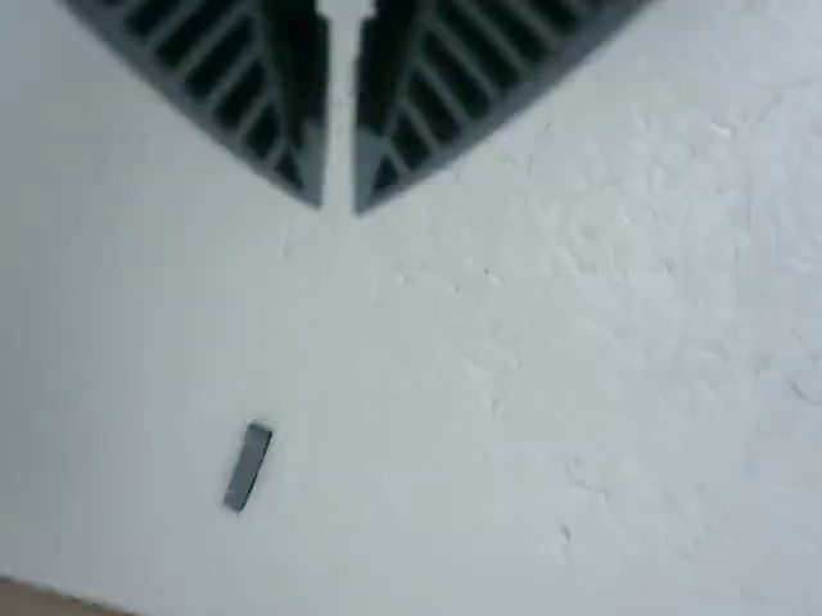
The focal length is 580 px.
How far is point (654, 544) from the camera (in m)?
0.304
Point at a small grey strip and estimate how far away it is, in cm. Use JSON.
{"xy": [245, 466], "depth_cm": 31.2}
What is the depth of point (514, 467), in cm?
31.3
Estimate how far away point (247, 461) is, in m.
0.312
